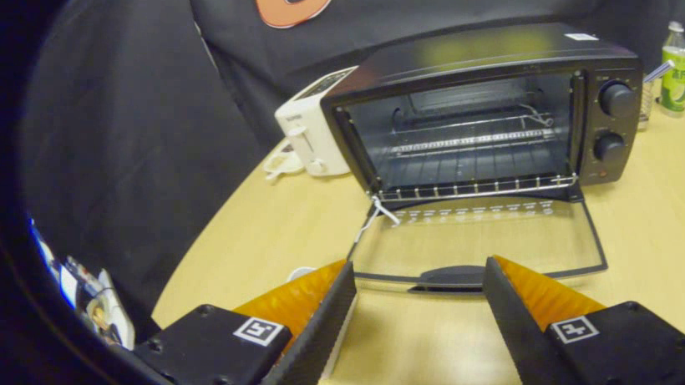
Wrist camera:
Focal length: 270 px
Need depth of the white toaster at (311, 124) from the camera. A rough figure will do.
Around 423 mm

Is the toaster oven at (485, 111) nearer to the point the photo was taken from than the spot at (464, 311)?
No

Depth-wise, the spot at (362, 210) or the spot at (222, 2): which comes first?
The spot at (362, 210)

